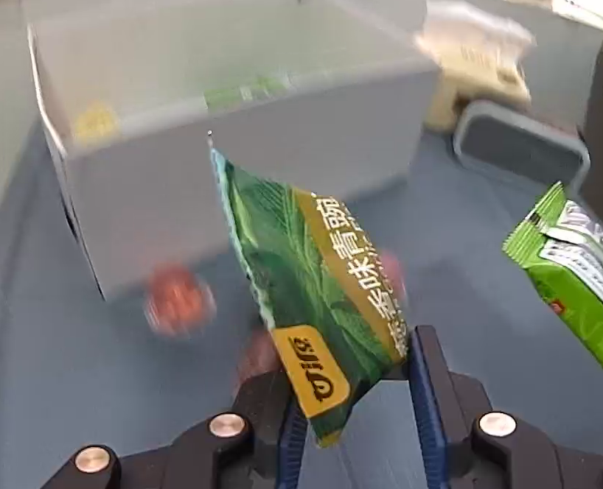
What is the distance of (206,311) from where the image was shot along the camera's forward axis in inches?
11.29

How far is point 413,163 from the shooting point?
16.78 inches

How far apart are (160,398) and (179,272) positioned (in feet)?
0.25

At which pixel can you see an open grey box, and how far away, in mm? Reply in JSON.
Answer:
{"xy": [238, 125], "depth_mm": 253}

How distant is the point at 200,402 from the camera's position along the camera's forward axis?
24.6 cm

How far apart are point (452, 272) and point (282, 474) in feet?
0.96

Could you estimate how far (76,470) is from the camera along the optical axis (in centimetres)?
6.4

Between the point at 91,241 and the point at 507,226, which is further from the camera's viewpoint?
the point at 507,226

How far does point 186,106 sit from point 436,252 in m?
0.29

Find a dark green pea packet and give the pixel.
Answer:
(317, 294)

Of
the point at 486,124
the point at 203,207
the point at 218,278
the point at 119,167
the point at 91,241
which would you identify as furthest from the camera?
the point at 486,124

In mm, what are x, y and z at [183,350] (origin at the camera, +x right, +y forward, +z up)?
(-73, 269, -65)

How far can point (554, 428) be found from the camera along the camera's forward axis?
0.25 metres

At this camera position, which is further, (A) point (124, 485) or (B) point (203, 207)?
(B) point (203, 207)

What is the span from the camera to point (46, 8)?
1.517 ft

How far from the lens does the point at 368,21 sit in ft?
1.23

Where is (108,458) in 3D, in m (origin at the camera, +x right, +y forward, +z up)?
(-0.035, 0.068, -0.037)

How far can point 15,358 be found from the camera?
9.53 inches

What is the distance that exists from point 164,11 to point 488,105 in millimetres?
321
